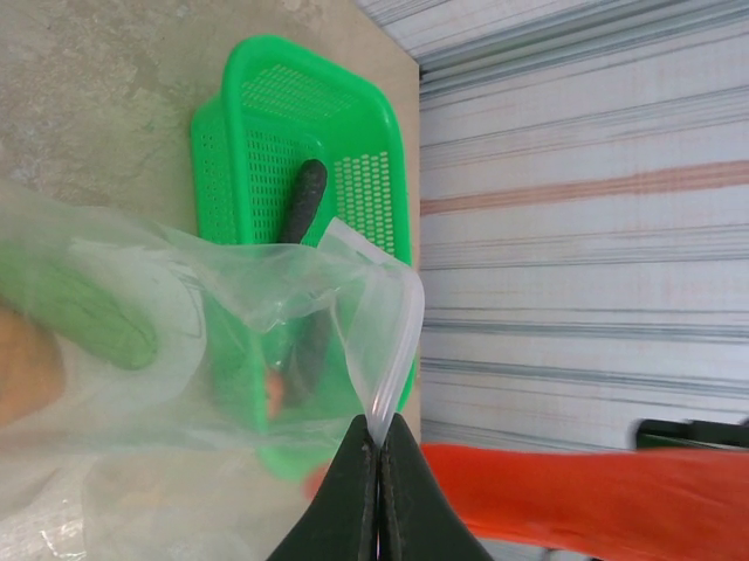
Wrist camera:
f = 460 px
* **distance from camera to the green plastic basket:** 0.47 meters
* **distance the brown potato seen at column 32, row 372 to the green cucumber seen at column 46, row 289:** 0.06 meters
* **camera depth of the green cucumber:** 0.31 meters
